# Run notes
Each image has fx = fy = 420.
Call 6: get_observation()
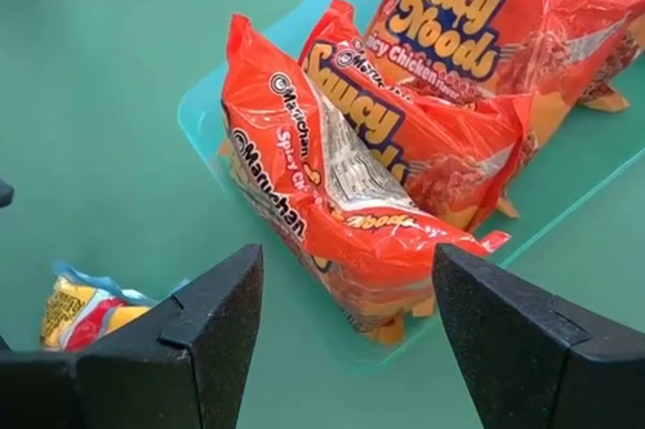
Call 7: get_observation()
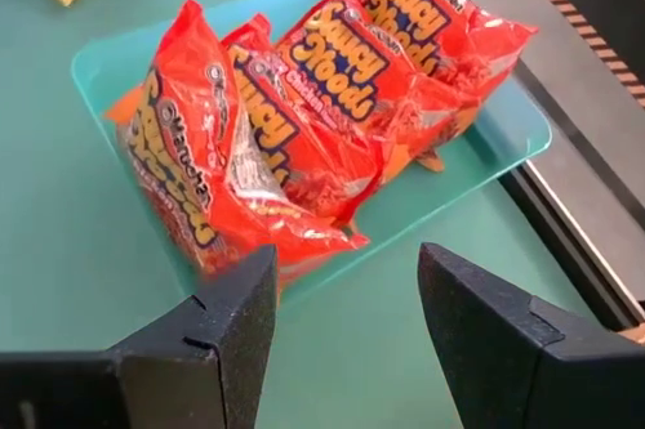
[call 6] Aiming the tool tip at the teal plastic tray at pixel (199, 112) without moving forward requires 8.2 centimeters to the left and 1.6 centimeters up.
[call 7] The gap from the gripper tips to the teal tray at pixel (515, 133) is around 24.6 centimeters.
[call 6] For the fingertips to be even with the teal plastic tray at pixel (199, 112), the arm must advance 15.3 centimeters.
